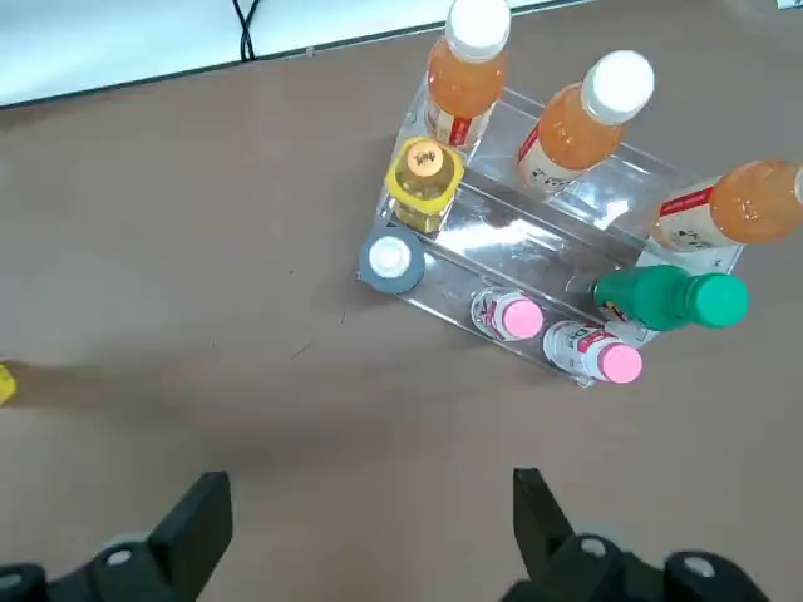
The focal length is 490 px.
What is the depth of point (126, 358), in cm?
69.8
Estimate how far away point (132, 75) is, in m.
0.688
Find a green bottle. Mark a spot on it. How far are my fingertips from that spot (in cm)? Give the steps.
Where the fingertips would meet: pixel (376, 473), depth ~ 15.6 cm
Green bottle: pixel (665, 297), depth ~ 43.7 cm
Forward = object depth - fingertip depth = 43.7 - 15.6 = 28.1 cm
Right of the fingertips ~ 24.6 cm
Down from the fingertips ~ -5.9 cm
Total distance = sqrt(forward**2 + right**2 + down**2) = sqrt(28.1**2 + 24.6**2 + (-5.9)**2) = 37.8 cm
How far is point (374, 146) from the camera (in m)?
0.678
